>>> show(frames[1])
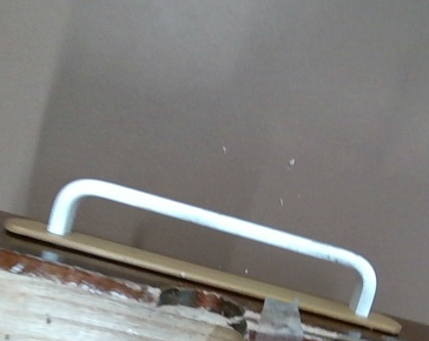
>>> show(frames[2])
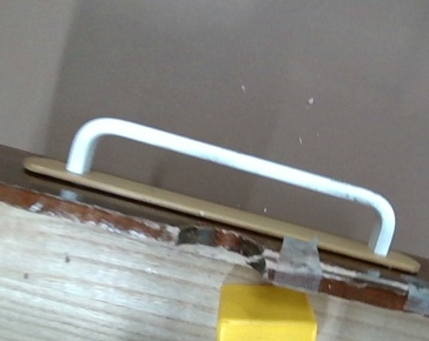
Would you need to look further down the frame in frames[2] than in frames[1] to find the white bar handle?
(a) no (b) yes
a
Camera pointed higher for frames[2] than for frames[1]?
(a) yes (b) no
b
